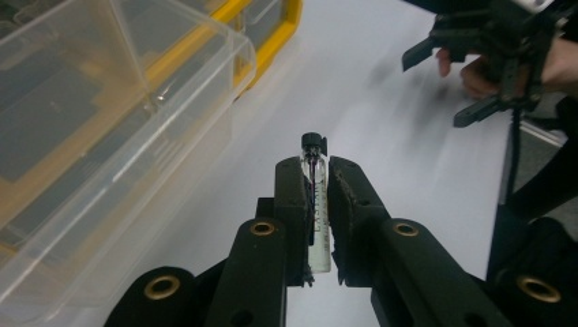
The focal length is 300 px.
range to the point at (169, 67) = 21.7 cm
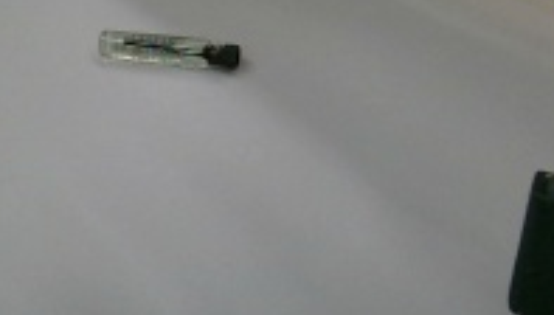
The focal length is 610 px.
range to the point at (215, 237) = 17.4 cm
